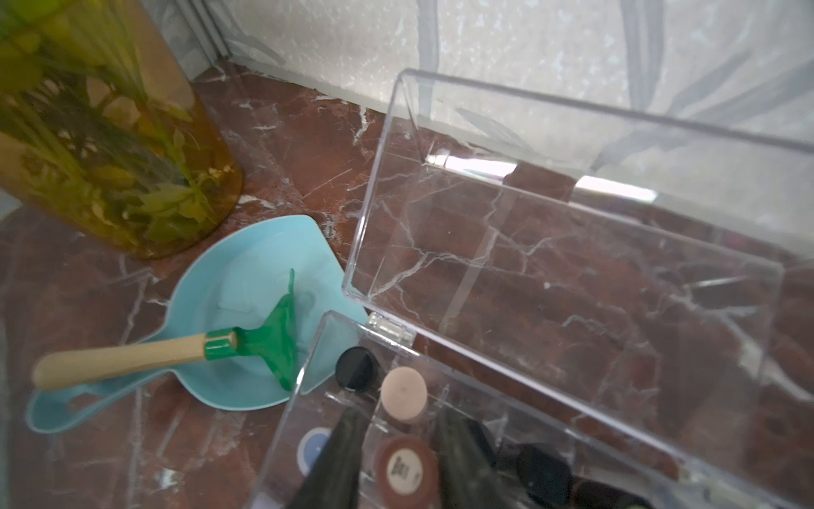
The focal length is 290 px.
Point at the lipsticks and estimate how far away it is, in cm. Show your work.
Location: (403, 395)
Edges: (386, 411), (421, 375)
Span in pixels = sqrt((421 - 386)^2 + (411 - 375)^2) = 50 px
Real span ≈ 1.9 cm
Distance from the camera = focal length * real span / span in pixels = 290 * 1.9 / 50 = 11.0 cm
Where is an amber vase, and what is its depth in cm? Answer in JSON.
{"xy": [111, 132], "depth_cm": 21.4}
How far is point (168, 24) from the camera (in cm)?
42.7
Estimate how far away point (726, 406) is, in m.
0.179
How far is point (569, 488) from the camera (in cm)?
10.8
